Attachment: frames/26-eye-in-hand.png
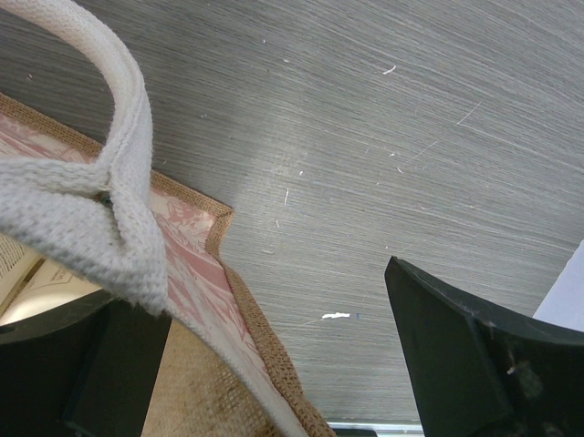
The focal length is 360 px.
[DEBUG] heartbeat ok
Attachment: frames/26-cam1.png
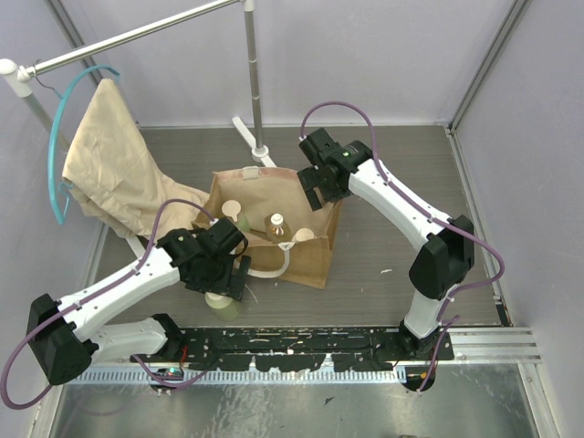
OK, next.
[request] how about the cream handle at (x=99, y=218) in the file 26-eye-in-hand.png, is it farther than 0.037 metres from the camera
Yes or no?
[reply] Yes.
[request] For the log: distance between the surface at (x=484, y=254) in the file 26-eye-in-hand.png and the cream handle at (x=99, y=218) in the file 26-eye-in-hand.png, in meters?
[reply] 0.425 metres.
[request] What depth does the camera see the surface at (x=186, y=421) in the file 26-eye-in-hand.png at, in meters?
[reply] 0.146 metres.
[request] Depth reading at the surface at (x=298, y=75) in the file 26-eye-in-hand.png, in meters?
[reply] 0.282 metres.
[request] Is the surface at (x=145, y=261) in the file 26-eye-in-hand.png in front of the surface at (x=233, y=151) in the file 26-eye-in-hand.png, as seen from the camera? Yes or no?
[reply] Yes.
